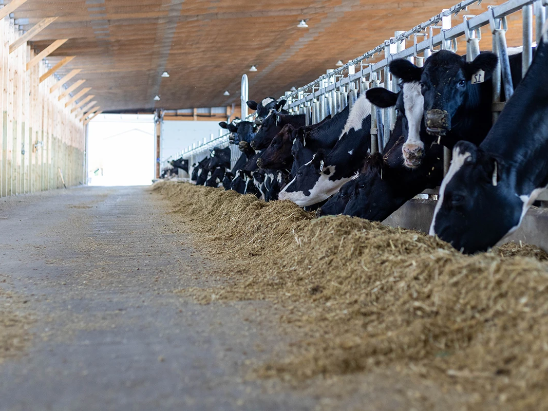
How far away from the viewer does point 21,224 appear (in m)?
8.86

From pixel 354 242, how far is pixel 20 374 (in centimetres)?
212

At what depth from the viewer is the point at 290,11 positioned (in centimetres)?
1934

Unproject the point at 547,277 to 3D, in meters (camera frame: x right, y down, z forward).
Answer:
(0.95, 0.25, 2.34)

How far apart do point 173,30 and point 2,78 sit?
5238 mm

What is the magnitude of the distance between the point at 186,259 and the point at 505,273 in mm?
3035

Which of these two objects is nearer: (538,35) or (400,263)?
(400,263)

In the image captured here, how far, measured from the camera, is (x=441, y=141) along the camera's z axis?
5302 millimetres

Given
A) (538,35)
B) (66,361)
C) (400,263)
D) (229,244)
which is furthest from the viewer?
(229,244)

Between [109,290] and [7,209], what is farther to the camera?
[7,209]

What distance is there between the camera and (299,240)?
15.1ft

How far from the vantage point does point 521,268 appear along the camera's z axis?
2489 mm

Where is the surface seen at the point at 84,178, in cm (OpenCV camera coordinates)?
(-1282, -183, 4580)

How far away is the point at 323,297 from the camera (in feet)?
11.2

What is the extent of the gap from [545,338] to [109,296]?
235 centimetres

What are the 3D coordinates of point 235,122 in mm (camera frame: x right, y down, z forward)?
(-910, -1999, 16171)

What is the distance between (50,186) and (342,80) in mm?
21480

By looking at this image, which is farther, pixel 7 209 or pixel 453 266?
pixel 7 209

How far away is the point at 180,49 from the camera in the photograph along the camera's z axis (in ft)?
78.2

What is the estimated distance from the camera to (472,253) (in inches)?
152

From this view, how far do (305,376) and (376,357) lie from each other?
29cm

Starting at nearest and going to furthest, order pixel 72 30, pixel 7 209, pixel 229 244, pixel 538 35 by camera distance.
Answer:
pixel 538 35 → pixel 229 244 → pixel 7 209 → pixel 72 30

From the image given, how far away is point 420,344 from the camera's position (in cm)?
241
